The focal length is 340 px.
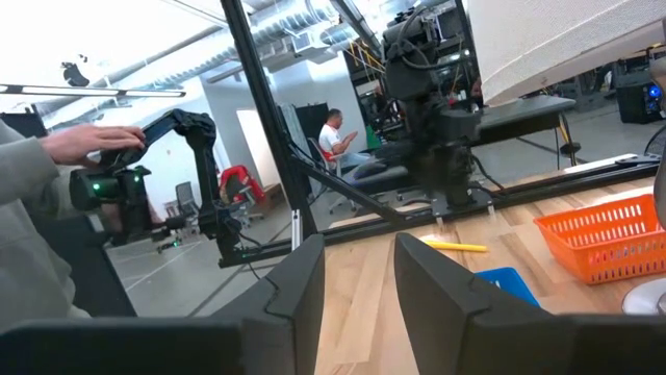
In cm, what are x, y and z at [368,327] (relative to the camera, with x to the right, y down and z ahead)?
(5.3, 18.5, 45.5)

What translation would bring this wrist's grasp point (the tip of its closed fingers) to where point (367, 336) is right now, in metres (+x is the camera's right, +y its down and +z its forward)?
(0.039, 0.171, 0.327)

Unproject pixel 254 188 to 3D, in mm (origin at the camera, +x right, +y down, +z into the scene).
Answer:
(-1165, -39, 5258)

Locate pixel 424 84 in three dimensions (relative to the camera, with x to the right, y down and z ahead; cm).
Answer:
(12.5, -13.9, 44.5)

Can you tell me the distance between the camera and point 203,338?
0.035m

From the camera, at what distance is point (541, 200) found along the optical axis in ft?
2.236

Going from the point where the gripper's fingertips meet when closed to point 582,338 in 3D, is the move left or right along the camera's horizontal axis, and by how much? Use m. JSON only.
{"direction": "right", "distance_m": 0.019}

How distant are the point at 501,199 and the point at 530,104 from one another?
1.601ft

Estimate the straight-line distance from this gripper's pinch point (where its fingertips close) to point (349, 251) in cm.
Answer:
65.0

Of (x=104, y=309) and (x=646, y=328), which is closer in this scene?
(x=646, y=328)

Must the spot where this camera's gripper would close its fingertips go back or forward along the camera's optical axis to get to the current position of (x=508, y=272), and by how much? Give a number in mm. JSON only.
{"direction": "forward", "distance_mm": 270}

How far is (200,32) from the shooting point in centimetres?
440.1

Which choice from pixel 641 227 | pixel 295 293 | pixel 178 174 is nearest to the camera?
pixel 295 293

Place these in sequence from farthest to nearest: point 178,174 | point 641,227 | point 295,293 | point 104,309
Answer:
point 178,174
point 104,309
point 641,227
point 295,293

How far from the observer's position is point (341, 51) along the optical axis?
477.8cm

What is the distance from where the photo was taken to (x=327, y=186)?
86.7 cm

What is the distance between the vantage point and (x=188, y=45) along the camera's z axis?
442.3 centimetres

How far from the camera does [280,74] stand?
4.892 metres

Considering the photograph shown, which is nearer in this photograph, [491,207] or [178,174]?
[491,207]

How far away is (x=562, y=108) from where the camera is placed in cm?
91.1

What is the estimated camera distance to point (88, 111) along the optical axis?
4.348 meters

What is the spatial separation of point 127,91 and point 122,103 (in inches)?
7.65

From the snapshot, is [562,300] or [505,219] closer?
[562,300]

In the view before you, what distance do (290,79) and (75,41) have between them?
253.1 cm

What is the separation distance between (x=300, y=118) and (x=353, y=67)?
1035 mm

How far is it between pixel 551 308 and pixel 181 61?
497.5 cm

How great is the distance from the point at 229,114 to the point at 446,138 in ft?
16.550
